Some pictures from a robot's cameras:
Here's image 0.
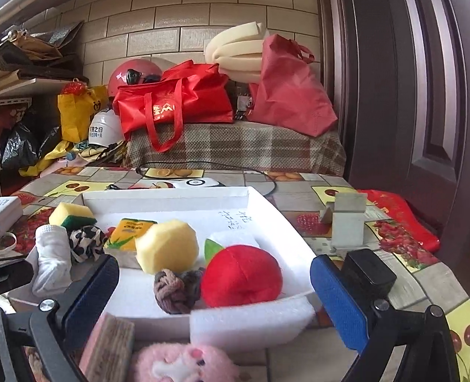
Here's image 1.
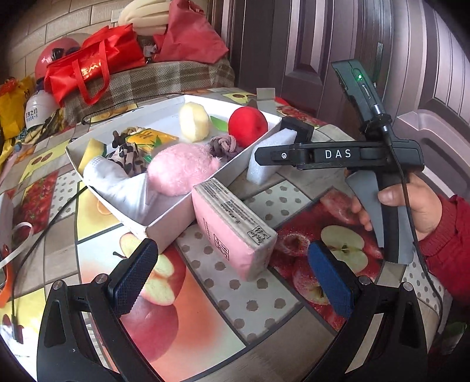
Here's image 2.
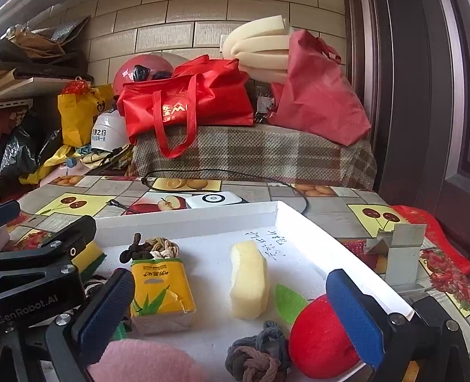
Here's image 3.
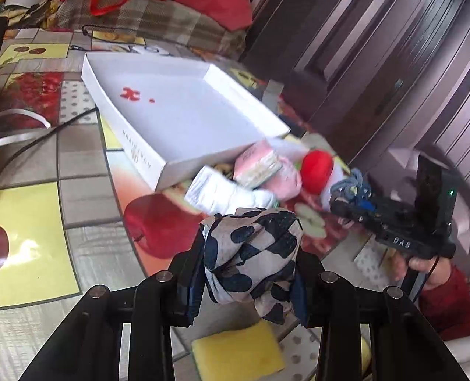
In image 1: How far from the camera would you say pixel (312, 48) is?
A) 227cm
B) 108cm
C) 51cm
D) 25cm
C) 51cm
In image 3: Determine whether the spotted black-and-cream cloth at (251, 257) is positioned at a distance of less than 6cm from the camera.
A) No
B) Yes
A) No
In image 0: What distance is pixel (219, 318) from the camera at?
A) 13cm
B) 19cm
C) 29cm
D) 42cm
A) 13cm
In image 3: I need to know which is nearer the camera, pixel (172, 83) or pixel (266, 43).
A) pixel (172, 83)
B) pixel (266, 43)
A) pixel (172, 83)
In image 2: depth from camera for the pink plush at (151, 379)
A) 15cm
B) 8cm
B) 8cm
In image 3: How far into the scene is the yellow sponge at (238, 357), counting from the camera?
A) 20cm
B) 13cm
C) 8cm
B) 13cm
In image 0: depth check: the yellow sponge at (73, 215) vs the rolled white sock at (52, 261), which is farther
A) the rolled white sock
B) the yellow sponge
B) the yellow sponge
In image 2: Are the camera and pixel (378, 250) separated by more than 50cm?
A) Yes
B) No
B) No
